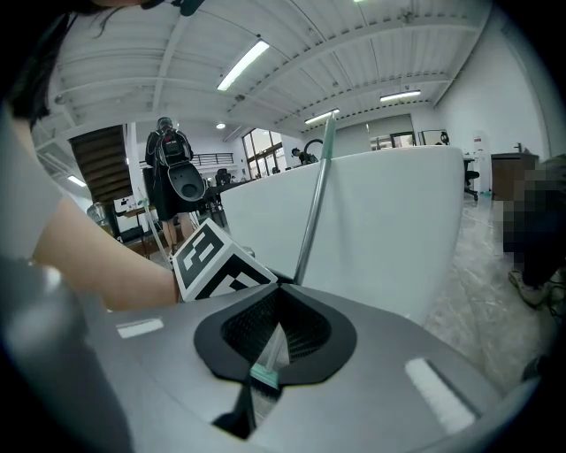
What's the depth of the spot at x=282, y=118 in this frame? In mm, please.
Looks like 3741 millimeters.
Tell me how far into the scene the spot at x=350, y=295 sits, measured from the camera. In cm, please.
Roughly 28.4 centimeters from the viewpoint.
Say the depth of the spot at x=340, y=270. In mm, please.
About 283 millimeters.
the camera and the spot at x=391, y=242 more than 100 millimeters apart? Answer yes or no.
yes
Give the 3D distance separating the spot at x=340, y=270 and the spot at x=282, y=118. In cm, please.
Around 501.8 centimeters, point to point.
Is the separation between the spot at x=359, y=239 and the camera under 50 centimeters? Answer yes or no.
yes
